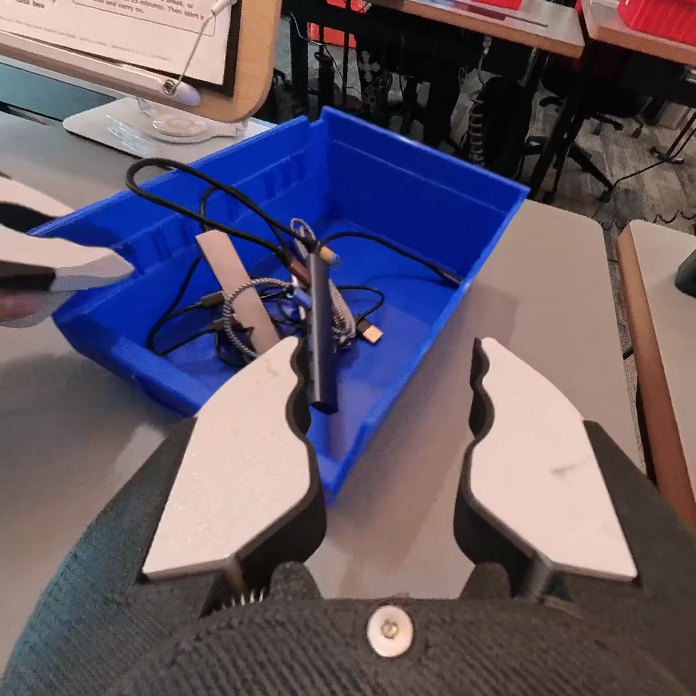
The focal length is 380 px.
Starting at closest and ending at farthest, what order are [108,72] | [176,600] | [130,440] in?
[176,600]
[130,440]
[108,72]

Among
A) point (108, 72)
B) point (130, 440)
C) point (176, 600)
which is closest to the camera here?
point (176, 600)

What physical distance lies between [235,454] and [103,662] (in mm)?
37

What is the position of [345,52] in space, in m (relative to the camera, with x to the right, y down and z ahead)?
(0.008, -1.689, 2.289)

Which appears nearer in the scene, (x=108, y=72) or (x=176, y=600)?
(x=176, y=600)

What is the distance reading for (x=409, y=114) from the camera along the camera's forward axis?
2.06 meters

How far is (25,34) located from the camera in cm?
38.6

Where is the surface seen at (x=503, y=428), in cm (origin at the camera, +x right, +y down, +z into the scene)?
(3.6, 1.9, 8.4)

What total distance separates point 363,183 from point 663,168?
323.1cm

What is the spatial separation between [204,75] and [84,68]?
0.11 m

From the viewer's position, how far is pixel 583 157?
80.95 inches

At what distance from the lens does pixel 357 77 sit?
8.785 ft

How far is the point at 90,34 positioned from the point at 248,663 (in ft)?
1.64

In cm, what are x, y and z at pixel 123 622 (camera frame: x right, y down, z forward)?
(-3.1, 3.9, 5.7)

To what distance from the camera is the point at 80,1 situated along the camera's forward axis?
374 mm

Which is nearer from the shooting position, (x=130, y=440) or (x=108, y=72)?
(x=130, y=440)

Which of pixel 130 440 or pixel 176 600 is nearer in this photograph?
pixel 176 600

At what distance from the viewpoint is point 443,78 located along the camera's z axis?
165.8cm

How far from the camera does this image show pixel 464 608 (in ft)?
0.16

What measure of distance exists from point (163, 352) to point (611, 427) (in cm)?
35.6

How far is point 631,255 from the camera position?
1.438 ft

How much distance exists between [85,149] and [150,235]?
307mm

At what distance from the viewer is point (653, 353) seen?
1.091 feet
